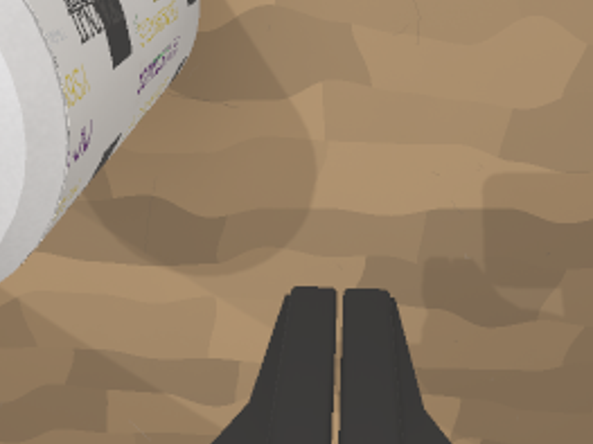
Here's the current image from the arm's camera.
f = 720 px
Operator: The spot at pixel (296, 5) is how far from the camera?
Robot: 8.1 inches
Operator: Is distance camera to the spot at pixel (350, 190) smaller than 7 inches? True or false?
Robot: false
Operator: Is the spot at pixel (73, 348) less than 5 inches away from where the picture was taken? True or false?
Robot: false
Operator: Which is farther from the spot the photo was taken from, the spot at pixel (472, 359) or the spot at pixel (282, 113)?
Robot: the spot at pixel (472, 359)
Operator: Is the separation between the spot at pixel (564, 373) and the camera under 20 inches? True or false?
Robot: true
